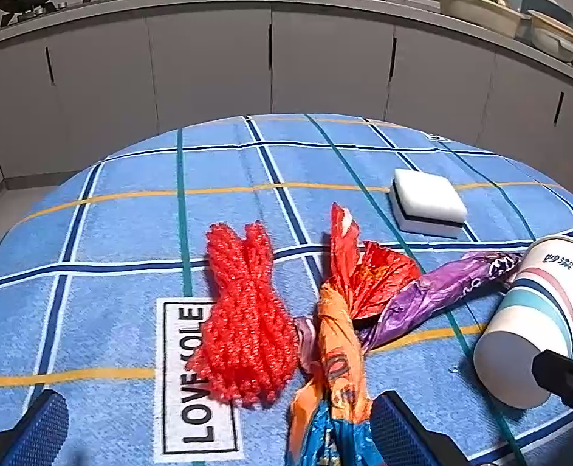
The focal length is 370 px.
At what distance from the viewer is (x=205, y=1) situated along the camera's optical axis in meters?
1.06

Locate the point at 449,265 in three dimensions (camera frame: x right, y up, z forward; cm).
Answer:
(10.5, -1.7, 22.2)

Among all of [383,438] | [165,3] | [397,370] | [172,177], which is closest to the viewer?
[383,438]

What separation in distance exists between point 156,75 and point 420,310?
1.31 meters

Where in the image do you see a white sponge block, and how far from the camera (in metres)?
[427, 201], 0.276 metres

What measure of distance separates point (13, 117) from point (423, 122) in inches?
65.84

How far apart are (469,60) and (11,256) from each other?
1506 mm

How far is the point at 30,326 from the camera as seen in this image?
0.17 m

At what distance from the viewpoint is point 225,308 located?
0.553 ft

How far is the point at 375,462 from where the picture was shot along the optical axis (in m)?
0.13

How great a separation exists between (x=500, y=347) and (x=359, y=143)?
287mm

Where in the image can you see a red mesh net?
(248, 316)

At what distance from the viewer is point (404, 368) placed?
180 mm

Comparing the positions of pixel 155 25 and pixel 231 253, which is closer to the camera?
pixel 231 253

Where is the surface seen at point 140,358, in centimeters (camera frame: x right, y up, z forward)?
(-7.0, -6.0, 16.5)

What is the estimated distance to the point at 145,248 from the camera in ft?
0.76

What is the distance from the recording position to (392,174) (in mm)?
356

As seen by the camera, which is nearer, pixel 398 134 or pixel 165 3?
pixel 398 134

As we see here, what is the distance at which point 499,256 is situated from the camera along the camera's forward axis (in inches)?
8.80
